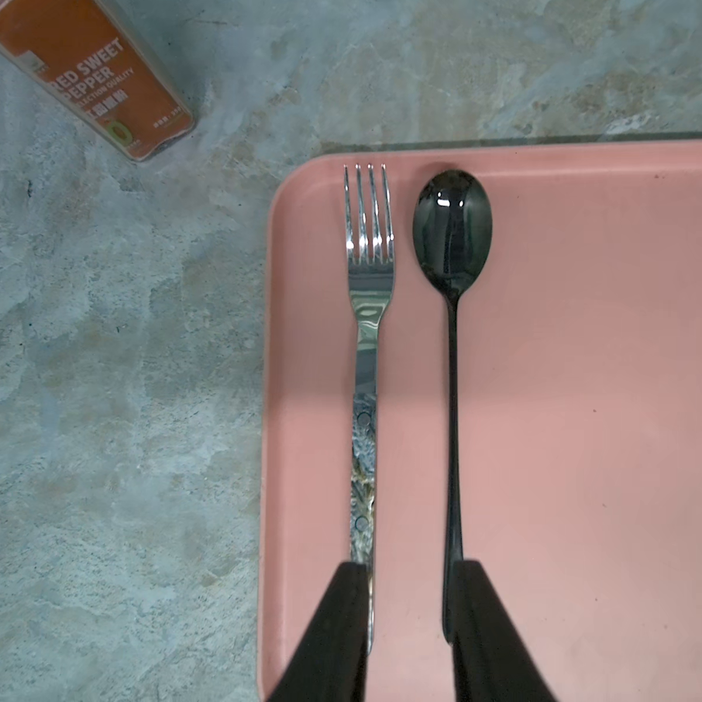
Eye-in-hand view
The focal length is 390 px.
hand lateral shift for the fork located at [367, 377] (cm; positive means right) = -2
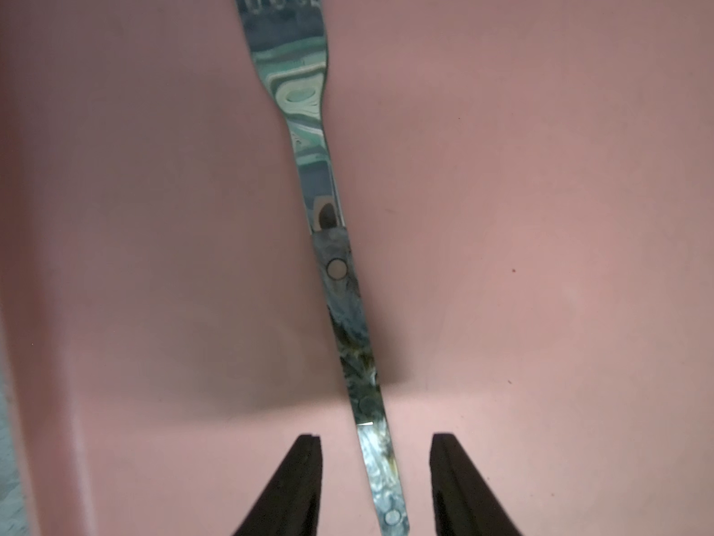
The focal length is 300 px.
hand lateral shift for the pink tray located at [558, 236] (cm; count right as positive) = +7
